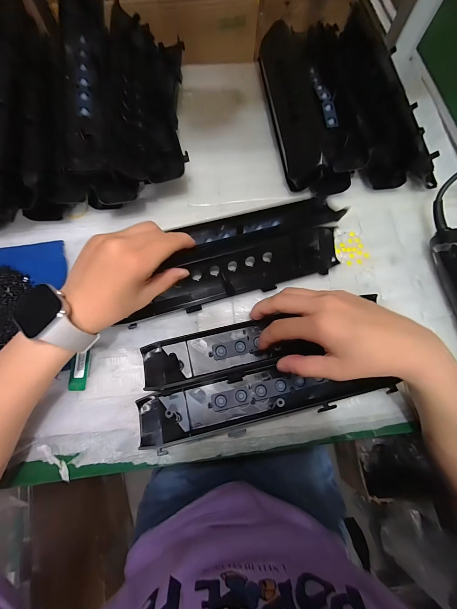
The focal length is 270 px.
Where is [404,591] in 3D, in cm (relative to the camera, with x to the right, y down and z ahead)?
(52.8, 86.5, 81.0)

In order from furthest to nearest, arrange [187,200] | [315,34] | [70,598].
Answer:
[70,598], [315,34], [187,200]

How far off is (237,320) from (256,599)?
0.790 ft

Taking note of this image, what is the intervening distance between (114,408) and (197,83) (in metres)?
0.483

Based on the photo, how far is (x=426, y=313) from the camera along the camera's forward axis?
32.3 cm

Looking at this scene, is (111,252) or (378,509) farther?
(378,509)

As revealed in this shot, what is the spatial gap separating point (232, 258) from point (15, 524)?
0.544 m

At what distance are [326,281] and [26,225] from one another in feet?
1.257

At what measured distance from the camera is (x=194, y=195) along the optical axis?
0.367 metres

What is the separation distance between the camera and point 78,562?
21.87 inches

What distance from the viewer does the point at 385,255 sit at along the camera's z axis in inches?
13.63

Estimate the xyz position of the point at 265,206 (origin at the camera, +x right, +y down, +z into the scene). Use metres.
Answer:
(0.049, -0.128, 0.353)

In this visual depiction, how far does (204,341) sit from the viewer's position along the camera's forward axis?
302mm

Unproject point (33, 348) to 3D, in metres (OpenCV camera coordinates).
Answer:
(-0.171, 0.039, 0.236)

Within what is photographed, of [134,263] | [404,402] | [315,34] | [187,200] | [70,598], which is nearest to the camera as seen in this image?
[134,263]

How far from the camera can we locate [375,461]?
878 millimetres

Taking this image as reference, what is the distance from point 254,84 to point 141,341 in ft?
1.441

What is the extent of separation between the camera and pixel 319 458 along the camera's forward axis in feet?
1.468

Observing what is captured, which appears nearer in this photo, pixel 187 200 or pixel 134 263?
pixel 134 263

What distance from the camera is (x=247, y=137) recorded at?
0.410 meters

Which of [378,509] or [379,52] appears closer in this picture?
[379,52]

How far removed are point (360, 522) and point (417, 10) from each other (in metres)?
1.298

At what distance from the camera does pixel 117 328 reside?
0.994 feet
